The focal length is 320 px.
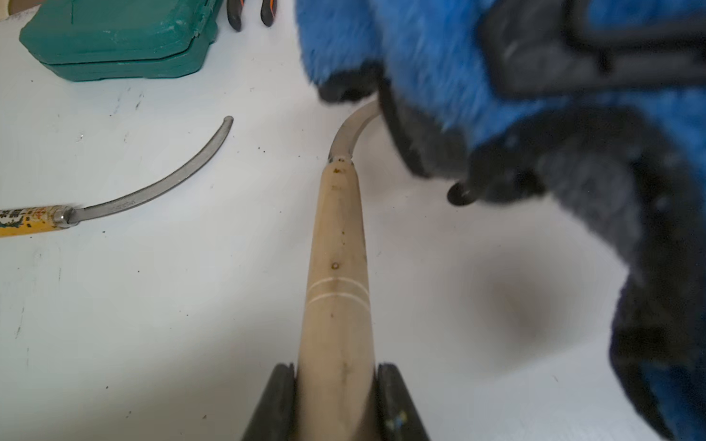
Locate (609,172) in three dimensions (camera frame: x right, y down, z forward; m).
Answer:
(0.052, -0.009, 0.068)

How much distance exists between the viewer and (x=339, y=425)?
0.07 m

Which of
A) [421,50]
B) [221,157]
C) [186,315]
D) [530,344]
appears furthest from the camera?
[221,157]

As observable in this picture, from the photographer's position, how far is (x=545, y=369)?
0.660 feet

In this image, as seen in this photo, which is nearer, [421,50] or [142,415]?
[421,50]

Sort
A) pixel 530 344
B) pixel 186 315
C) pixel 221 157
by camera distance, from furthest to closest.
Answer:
pixel 221 157 → pixel 186 315 → pixel 530 344

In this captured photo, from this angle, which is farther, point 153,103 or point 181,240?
point 153,103

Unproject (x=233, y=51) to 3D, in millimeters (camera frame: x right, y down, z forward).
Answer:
(-133, -176, 337)

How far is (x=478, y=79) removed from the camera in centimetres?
7.1

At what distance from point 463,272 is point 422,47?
0.18 metres

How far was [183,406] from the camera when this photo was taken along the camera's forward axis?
21.3cm

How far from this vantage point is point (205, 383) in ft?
0.71

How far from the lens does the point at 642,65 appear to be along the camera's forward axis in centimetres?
6.0

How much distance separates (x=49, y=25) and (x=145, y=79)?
10.0 cm

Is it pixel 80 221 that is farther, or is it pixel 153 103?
pixel 153 103

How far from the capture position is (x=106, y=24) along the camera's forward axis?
0.29m

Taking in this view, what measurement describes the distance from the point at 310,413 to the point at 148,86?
38.1 cm

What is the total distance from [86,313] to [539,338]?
0.33 meters

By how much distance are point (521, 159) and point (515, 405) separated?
176 millimetres

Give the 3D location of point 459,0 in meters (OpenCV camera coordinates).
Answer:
(0.023, -0.045, 0.069)

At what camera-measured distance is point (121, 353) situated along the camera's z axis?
229 mm

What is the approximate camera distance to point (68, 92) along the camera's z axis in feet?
1.13

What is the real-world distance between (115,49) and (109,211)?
0.516ft
